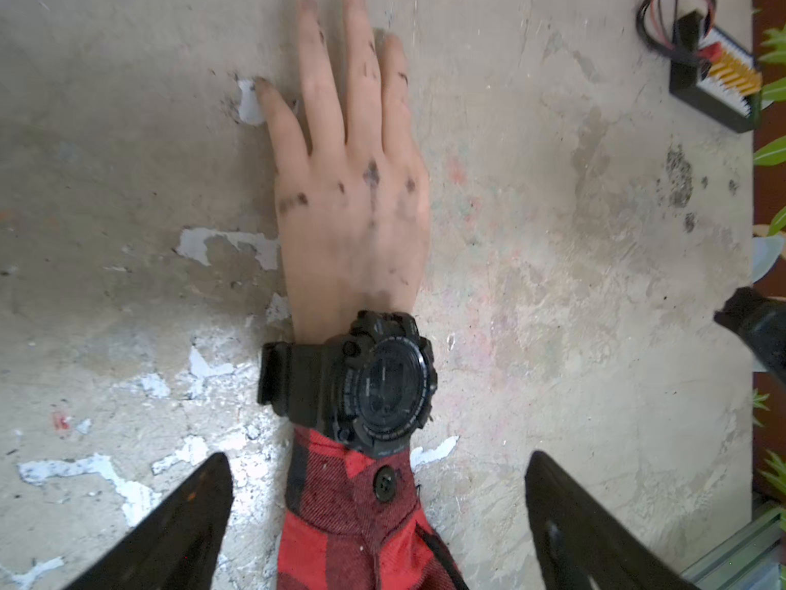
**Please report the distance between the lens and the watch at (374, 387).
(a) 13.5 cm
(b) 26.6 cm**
a

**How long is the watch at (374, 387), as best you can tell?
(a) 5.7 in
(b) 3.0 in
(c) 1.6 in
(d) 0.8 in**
b

